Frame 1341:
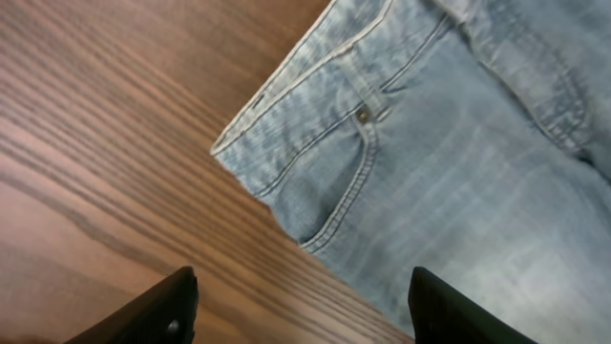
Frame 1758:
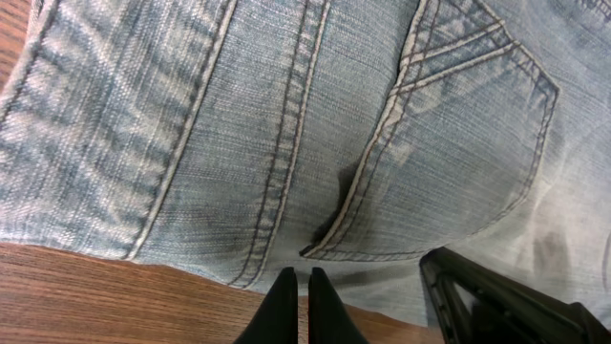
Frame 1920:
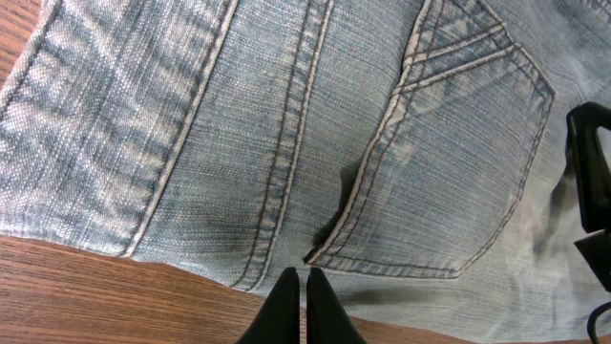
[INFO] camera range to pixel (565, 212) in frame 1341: 10.0 inches.
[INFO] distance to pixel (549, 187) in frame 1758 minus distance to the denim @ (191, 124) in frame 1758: 4.5 inches.
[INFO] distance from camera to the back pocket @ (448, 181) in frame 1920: 6.1 inches.
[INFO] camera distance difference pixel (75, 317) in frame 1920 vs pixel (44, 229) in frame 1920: 1.9 inches.
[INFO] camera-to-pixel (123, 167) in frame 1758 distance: 3.4 inches.
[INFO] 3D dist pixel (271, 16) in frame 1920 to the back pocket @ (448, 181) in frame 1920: 4.5 inches.
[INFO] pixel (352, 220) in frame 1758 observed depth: 5.2 inches.
